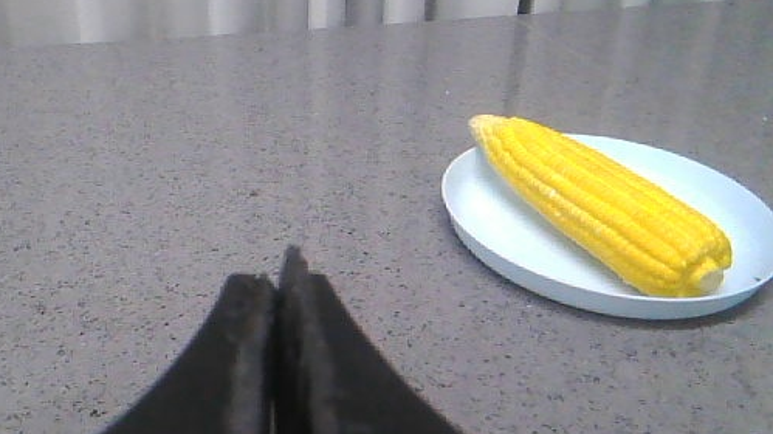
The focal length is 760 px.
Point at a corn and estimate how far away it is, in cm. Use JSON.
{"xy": [666, 250], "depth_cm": 36.9}
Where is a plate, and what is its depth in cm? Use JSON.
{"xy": [515, 242], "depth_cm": 43.3}
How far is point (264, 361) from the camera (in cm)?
9.3
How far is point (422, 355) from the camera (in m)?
0.357
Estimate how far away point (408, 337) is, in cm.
36.8
